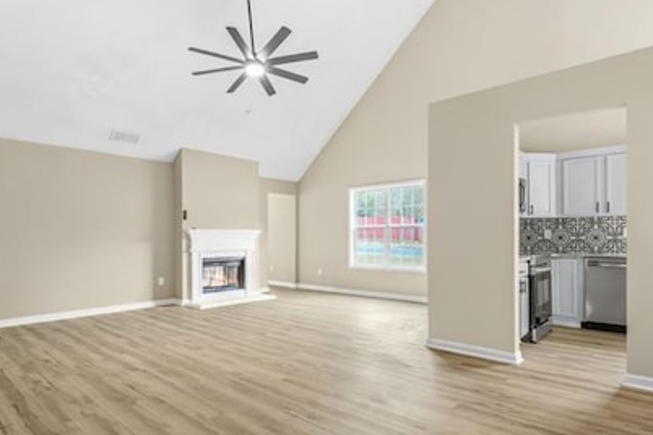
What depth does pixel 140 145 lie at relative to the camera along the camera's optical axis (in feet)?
21.2

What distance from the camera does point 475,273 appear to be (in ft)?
11.8

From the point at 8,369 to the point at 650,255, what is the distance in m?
5.19

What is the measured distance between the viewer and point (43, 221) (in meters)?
5.66

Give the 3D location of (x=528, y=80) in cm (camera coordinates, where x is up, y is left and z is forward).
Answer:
(114, -170, 334)

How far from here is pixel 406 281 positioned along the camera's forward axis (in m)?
7.04

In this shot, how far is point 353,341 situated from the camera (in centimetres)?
422

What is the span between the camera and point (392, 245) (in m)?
7.44

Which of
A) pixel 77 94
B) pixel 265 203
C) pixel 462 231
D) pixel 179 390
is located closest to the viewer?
pixel 179 390

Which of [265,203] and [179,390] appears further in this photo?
[265,203]

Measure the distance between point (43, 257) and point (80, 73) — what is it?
2.52 m

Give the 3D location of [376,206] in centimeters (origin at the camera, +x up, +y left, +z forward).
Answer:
(18, -97, 775)

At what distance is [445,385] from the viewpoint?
9.46ft

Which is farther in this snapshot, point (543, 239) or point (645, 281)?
point (543, 239)

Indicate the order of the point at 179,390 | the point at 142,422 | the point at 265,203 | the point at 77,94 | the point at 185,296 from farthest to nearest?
the point at 265,203 > the point at 185,296 > the point at 77,94 > the point at 179,390 > the point at 142,422

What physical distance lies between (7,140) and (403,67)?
231 inches

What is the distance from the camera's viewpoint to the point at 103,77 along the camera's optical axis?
5.25 meters

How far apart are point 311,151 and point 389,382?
6.09 metres

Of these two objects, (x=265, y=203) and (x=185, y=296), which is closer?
(x=185, y=296)

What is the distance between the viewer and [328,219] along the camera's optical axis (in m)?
8.42

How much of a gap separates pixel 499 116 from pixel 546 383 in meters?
2.22

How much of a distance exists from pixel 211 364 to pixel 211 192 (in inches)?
167

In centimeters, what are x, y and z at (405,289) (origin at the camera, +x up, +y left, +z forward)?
(-131, -142, 706)
